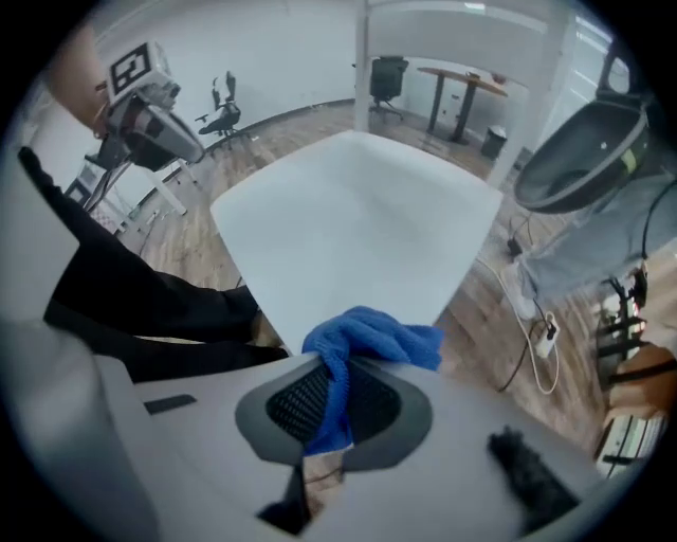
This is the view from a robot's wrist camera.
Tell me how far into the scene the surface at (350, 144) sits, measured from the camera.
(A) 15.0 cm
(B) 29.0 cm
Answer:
B
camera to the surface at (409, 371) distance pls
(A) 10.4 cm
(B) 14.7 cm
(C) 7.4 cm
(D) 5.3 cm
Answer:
C
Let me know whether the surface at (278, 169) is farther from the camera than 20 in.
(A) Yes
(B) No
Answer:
B
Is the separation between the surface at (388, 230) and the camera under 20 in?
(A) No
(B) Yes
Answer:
B
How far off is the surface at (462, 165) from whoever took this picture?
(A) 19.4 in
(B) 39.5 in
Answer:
B
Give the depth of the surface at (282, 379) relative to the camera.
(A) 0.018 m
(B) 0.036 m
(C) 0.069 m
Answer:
C
